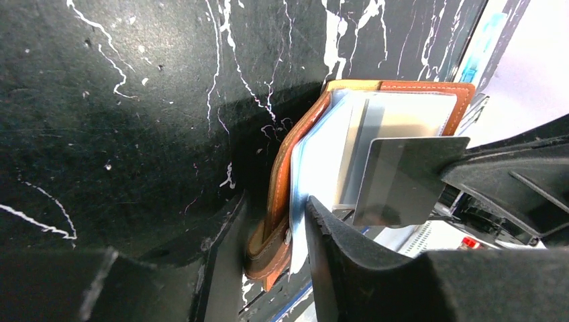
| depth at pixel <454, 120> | 17.0 centimetres. |
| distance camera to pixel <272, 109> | 13.5 centimetres. |
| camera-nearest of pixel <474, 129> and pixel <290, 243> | Pixel <290, 243>. |
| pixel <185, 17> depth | 8.6 centimetres. |
